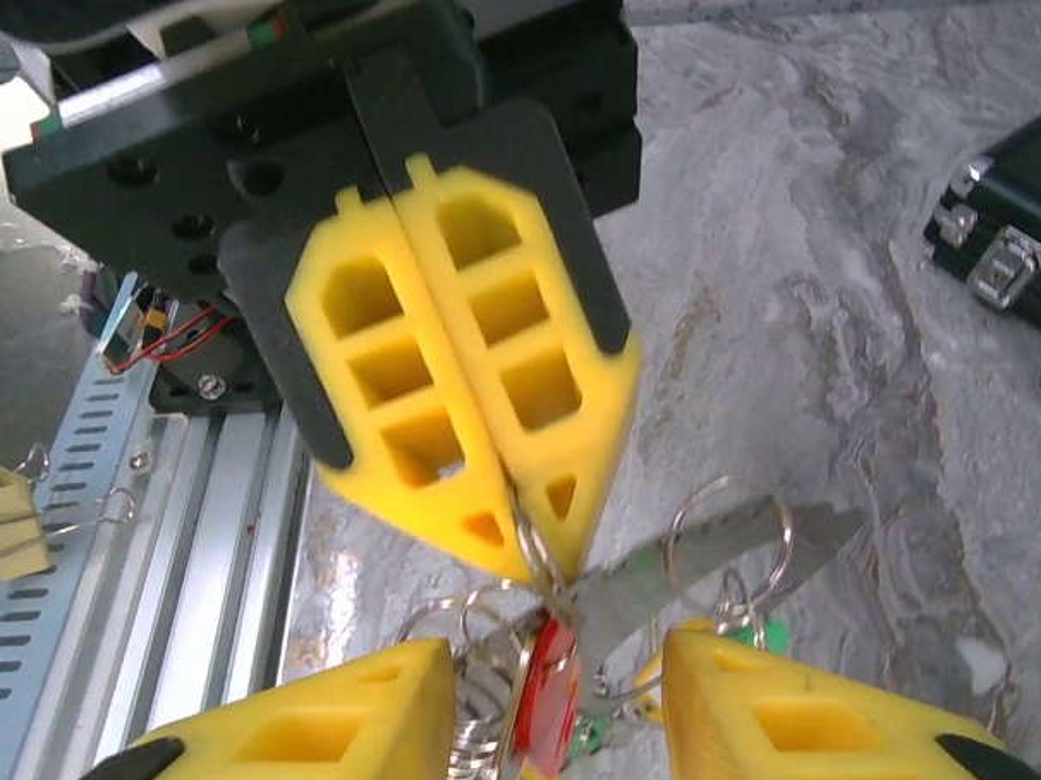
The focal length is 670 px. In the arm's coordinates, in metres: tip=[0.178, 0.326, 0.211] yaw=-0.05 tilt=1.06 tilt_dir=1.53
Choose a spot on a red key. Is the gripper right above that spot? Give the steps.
Red key: at (559, 652)
Going straight down, the gripper lands at: (560, 690)
Error right in the picture: about 0.000 m
Error up in the picture: about 0.005 m
Picture right, in the arm's axes = (cos(yaw), sin(yaw)) = (cos(-0.05), sin(-0.05)) = (0.999, -0.050)
Picture up, in the arm's axes = (-sin(yaw), cos(yaw)) = (0.050, 0.999)
Move = error right * picture right + error up * picture up = 0.000 * (0.999, -0.050) + 0.005 * (0.050, 0.999) = (0.000, 0.005) m
New position = tip + move = (0.178, 0.326) + (0.000, 0.005) = (0.178, 0.331) m
Distance to move = sqrt(0.000^2 + 0.005^2) = 0.005 m
Lined up (within 0.02 m)? 0.005 < 0.02, so yes
